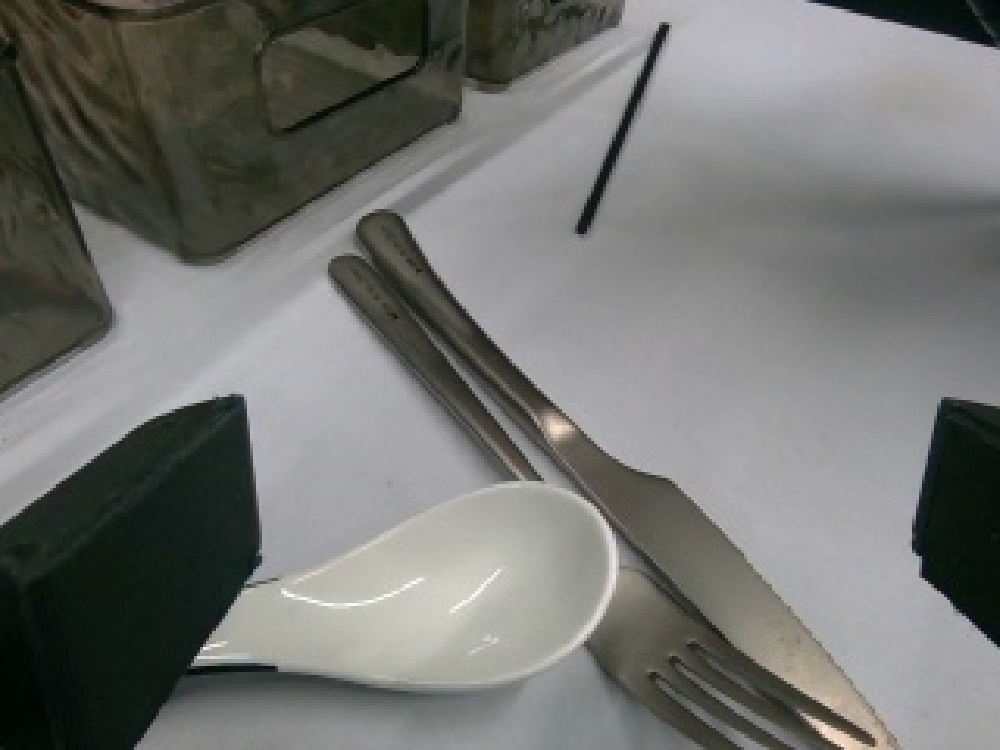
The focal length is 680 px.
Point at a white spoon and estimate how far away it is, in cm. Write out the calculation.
Position in the image: (457, 604)
Opposite edges: (376, 539), (441, 688)
Span in the image = sqrt((441 - 376)**2 + (688 - 539)**2) = 163 px
Real span ~ 3.4 cm
Distance = focal length * real span / span in the image = 680 * 3.4 / 163 = 14.2 cm
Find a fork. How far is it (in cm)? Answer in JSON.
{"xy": [670, 660], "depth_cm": 14.4}
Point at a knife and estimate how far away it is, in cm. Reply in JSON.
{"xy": [651, 510], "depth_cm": 16.9}
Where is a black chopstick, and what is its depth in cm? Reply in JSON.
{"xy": [654, 48], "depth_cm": 38.8}
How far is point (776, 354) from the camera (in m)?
0.221
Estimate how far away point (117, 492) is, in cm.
6.3
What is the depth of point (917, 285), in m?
0.257
